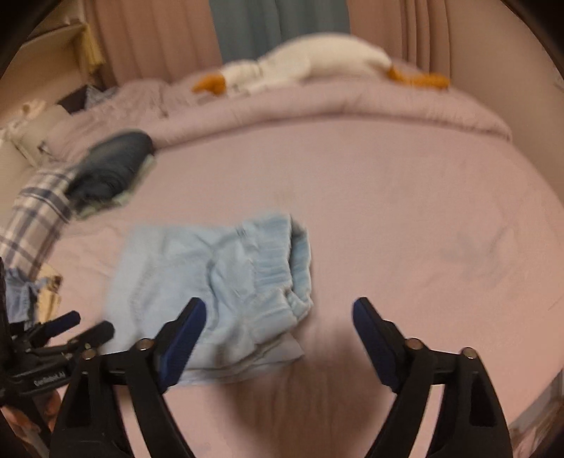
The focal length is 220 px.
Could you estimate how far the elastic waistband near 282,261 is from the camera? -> approx. 202 millimeters
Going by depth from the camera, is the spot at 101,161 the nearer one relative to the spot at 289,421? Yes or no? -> no
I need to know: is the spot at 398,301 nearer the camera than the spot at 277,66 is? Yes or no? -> yes
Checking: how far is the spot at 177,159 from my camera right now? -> approx. 475 millimeters
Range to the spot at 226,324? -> approx. 186 millimeters
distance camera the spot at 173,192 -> approx. 381 millimeters
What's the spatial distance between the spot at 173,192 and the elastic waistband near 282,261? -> approx. 299 millimeters
